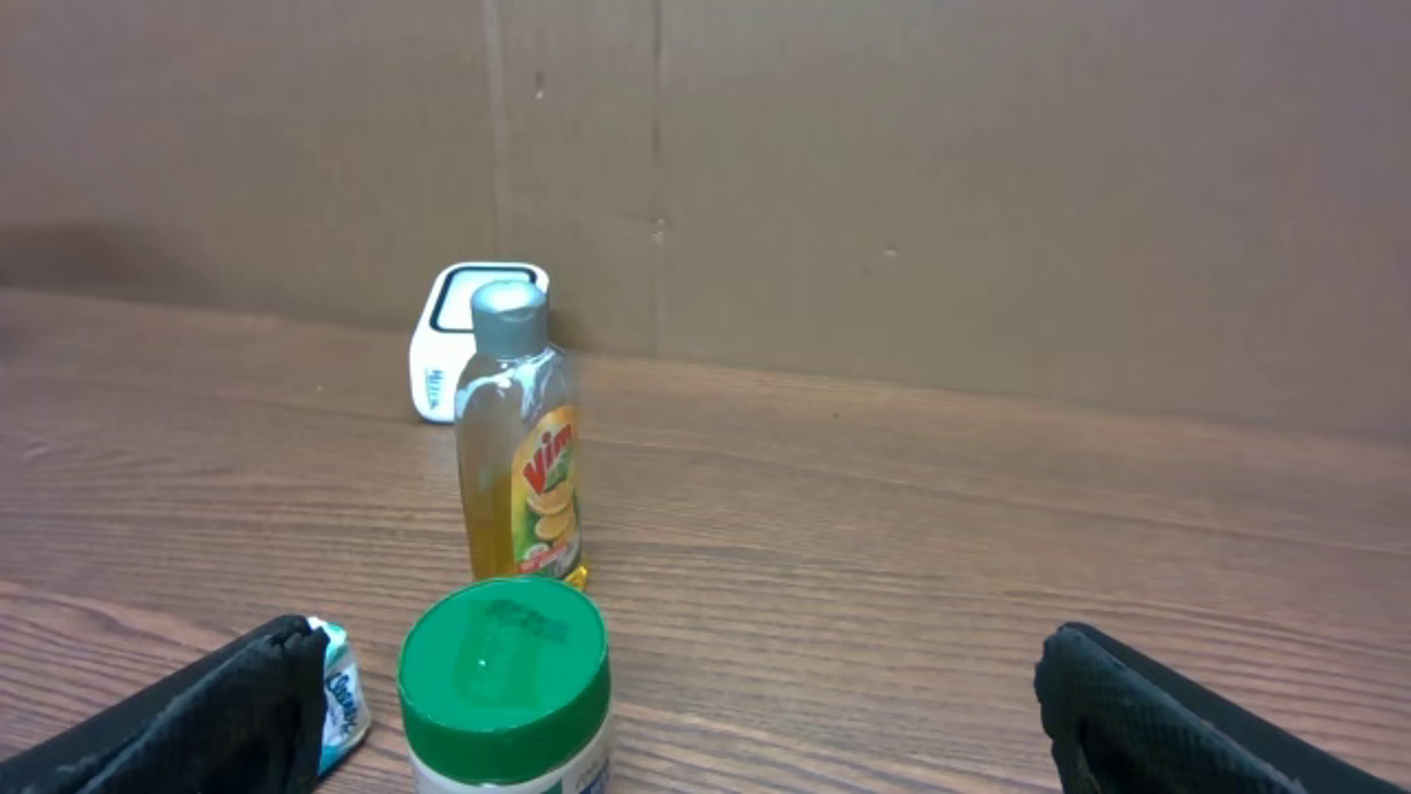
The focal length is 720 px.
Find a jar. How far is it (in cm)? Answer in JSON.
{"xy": [501, 673], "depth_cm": 21.3}
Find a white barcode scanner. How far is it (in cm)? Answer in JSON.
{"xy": [444, 340], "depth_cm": 51.2}
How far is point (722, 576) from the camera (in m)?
0.387
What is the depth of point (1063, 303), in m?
0.568
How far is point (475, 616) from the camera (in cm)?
23.5
